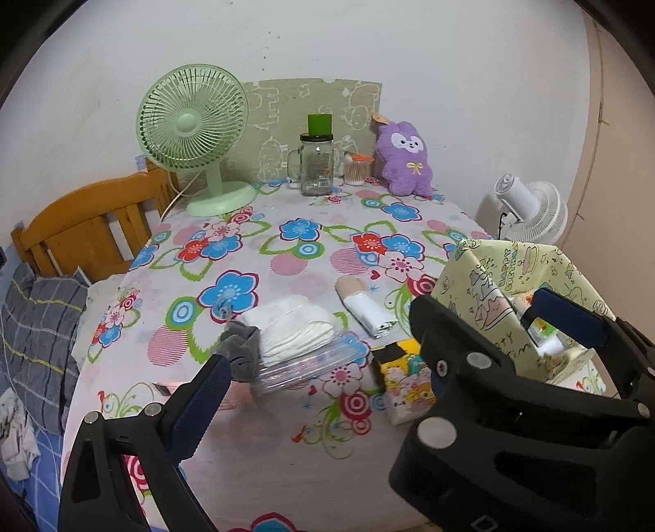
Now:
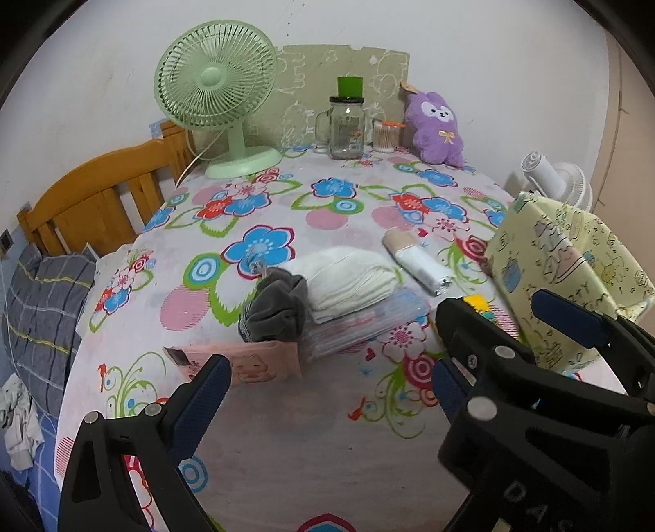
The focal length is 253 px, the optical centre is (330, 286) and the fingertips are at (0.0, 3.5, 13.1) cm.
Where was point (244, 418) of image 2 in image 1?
[213, 437]
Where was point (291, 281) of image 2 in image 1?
[246, 333]
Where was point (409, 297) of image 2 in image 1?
[349, 342]
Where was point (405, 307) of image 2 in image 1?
[344, 351]
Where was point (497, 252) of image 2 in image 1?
[440, 294]
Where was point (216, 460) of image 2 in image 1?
[194, 468]
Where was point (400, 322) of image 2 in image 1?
[340, 363]
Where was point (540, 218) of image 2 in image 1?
[474, 268]
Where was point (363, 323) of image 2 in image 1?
[306, 366]
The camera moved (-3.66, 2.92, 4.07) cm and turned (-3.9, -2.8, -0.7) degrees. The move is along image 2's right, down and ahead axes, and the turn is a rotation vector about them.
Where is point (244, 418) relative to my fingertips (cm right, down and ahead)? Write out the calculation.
In image 1: (213, 437)
Lens distortion: too large to triangulate
Estimated depth: about 14.6 cm
Right of the camera: about -5.8 cm
Down from the camera: about 8.9 cm
From the fingertips = (right, down, depth) - fingertips = (-5.8, 8.9, 14.6) - (0.0, 3.5, 13.1) = (-5.8, 5.4, 1.5) cm
Would closing now pinch that exact spot? no
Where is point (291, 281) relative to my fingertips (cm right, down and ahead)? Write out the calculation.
In image 1: (246, 333)
Lens distortion: too large to triangulate
Estimated depth: about 17.1 cm
Right of the camera = (x - centre x) * depth / focal length = (291 - 330) * 17.1 / 253 = -2.6 cm
Down from the camera = (y - centre y) * depth / focal length = (281 - 286) * 17.1 / 253 = -0.3 cm
From the fingertips = (right, down, depth) - fingertips = (-2.6, -0.3, 17.1) - (0.0, 3.5, 13.1) = (-2.6, -3.8, 4.0) cm
Would closing now pinch that exact spot? no
